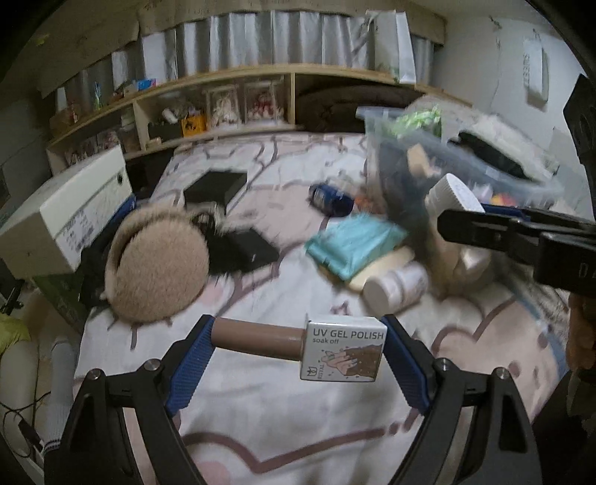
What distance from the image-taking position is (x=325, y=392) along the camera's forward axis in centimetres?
18.9

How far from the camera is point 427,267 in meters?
0.320

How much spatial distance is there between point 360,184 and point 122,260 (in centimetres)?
51.2

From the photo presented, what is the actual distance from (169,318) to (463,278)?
39.4 centimetres

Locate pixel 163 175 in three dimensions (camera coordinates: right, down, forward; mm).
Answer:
(-395, -237, 572)

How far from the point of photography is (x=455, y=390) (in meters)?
0.053

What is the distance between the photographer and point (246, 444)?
145 mm

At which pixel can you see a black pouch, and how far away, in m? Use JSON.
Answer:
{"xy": [253, 250], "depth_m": 0.315}

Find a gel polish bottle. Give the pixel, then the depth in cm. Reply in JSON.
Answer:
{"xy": [341, 348], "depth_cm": 9.5}

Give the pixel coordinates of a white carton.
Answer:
(63, 216)

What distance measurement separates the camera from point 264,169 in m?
0.564

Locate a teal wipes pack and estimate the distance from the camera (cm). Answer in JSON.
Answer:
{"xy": [354, 243], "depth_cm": 30.2}

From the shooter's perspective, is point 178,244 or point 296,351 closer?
point 296,351

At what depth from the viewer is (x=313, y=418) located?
169 mm

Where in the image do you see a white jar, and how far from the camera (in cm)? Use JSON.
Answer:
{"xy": [395, 285], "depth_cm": 23.7}

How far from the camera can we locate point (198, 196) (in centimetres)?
39.4

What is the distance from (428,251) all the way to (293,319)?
0.233m

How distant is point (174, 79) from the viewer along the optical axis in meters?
0.828

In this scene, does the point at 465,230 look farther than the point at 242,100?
No

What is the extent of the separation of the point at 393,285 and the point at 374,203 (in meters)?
0.246

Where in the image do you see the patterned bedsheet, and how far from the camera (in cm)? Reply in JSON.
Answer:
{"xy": [260, 410], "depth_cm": 17.3}

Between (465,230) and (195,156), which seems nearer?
(465,230)

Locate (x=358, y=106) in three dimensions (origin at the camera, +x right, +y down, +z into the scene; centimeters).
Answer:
(25.8, -60.4, 76.7)
